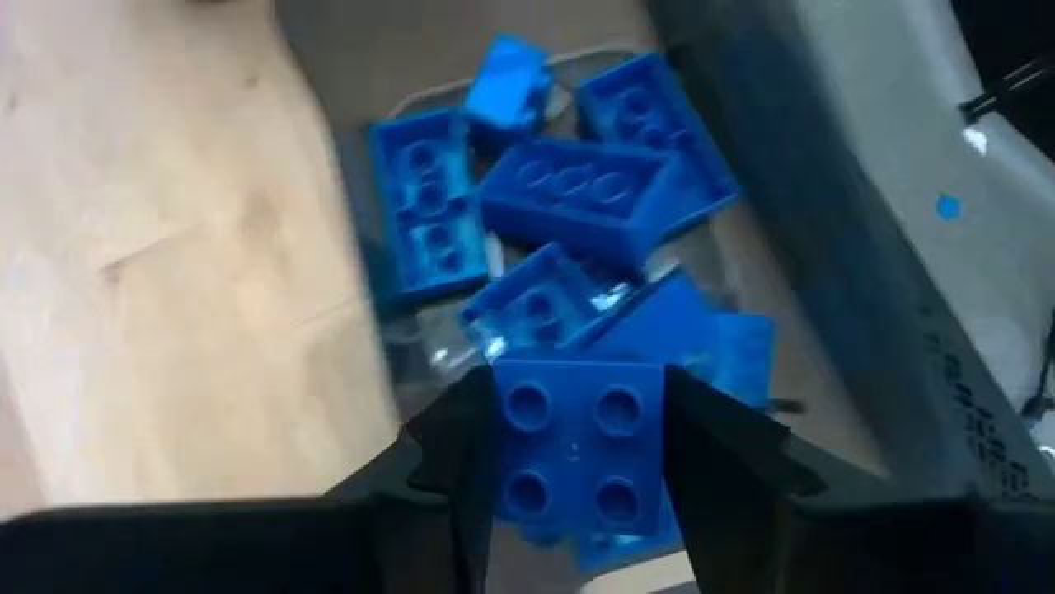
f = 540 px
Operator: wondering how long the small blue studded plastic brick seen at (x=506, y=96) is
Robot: 40 mm
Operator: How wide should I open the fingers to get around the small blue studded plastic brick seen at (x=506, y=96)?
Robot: 27 mm
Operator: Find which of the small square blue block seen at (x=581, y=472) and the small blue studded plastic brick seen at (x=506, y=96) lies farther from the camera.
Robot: the small blue studded plastic brick
